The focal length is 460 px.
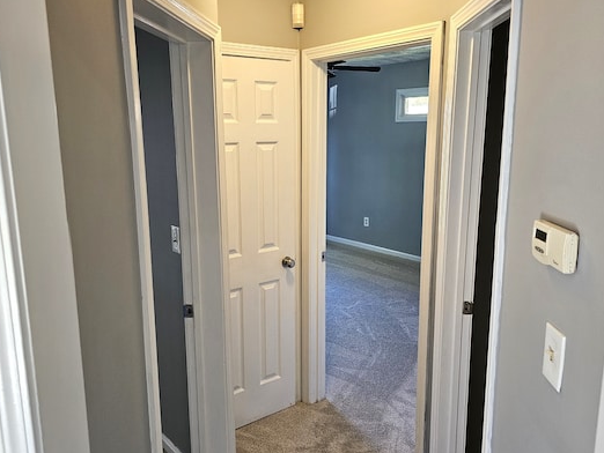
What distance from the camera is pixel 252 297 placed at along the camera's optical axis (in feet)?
8.31

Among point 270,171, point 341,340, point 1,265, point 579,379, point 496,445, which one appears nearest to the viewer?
point 1,265

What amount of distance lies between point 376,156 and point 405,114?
649mm

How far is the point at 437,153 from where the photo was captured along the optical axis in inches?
77.6

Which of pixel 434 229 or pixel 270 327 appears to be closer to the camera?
pixel 434 229

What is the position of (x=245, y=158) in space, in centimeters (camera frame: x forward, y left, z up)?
(238, 29, 35)

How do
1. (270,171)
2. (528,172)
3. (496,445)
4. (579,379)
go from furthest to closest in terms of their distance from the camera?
(270,171), (496,445), (528,172), (579,379)

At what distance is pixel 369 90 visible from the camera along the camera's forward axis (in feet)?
19.2

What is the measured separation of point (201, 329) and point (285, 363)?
35.8 inches

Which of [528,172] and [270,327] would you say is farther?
[270,327]

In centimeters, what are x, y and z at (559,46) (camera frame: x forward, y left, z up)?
(92, -51, 36)

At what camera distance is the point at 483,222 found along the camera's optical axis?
6.37 feet

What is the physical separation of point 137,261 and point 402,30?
1.54m

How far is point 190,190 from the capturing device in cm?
185

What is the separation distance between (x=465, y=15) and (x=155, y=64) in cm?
123

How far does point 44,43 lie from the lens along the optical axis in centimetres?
64

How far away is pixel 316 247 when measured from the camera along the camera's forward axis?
8.71 feet

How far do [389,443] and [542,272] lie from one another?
70.4 inches

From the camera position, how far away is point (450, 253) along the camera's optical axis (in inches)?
74.7

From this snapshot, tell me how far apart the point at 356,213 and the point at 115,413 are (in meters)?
5.39

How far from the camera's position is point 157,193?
6.72 feet

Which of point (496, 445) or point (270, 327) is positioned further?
point (270, 327)

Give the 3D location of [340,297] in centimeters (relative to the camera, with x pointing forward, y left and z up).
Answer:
(457, -38, -70)
